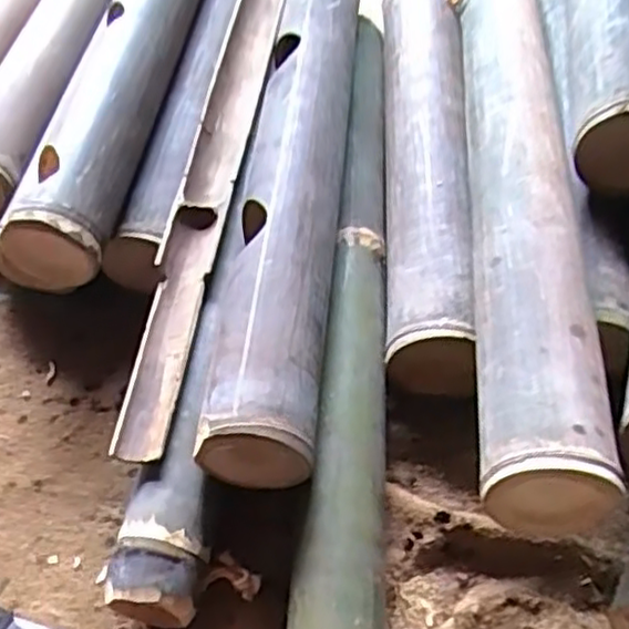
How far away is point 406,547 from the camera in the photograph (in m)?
0.508

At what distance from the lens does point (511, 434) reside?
42.2cm

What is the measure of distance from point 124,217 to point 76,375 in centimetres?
13.3

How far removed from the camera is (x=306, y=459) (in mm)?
477

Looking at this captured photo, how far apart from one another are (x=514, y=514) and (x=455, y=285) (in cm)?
18.6

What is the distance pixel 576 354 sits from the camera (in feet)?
1.484

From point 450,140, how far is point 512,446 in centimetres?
32.4

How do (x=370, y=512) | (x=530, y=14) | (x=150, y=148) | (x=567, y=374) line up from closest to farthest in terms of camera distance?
(x=567, y=374), (x=370, y=512), (x=150, y=148), (x=530, y=14)

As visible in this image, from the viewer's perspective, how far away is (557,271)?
1.602 feet

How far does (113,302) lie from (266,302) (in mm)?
181

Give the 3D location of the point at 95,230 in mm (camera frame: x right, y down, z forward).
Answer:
(-159, -61, 553)

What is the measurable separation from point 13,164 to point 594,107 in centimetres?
47.1

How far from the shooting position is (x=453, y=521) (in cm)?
50.9

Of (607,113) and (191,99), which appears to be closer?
(607,113)

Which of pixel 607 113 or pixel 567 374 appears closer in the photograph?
pixel 567 374

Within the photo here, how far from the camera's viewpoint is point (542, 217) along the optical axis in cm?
53.1

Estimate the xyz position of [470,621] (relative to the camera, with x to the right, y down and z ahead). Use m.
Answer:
(0.098, 0.194, 0.483)

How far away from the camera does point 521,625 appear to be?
1.603ft

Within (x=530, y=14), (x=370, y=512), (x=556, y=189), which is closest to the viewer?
(x=370, y=512)

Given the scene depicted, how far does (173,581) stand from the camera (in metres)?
0.453

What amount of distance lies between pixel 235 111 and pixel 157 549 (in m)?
0.424

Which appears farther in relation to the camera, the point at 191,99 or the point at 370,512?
the point at 191,99

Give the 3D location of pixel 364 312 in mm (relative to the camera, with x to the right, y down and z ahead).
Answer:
(38, -1, 582)
